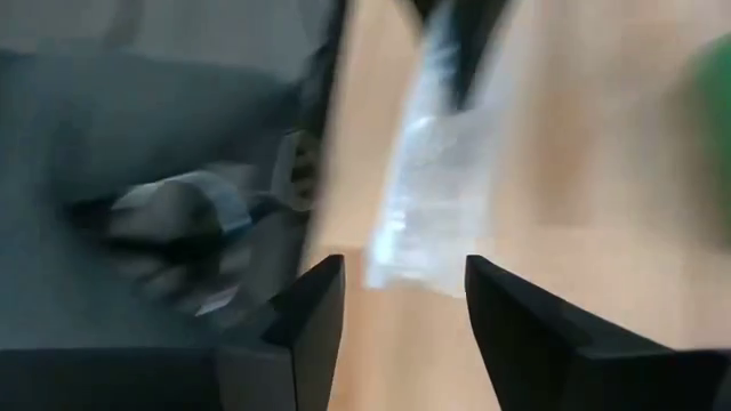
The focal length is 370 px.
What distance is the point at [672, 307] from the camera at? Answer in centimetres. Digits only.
19.3

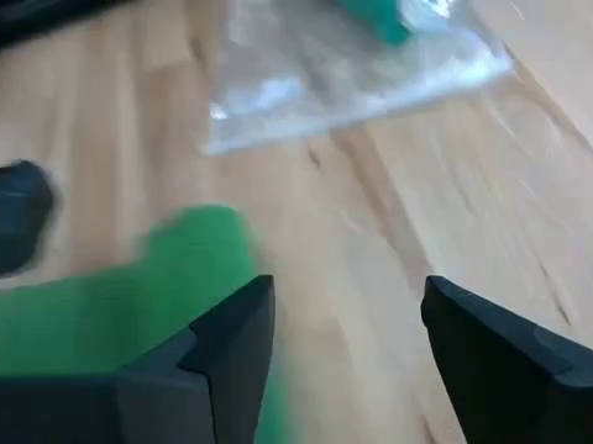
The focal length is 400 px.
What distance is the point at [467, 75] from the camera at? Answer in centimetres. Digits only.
20.3

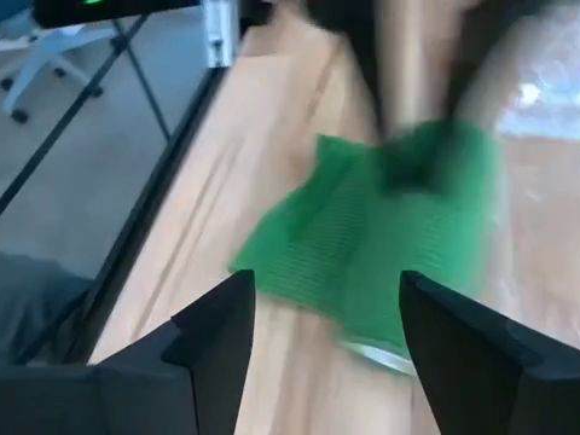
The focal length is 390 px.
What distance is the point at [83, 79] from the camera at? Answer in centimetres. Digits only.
190.5

